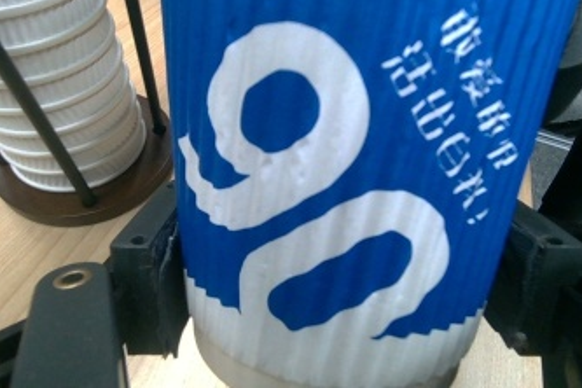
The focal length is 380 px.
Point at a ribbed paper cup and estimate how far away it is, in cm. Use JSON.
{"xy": [360, 77], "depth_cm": 4.4}
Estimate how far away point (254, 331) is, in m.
0.061
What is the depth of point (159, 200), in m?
0.085
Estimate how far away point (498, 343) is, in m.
0.192
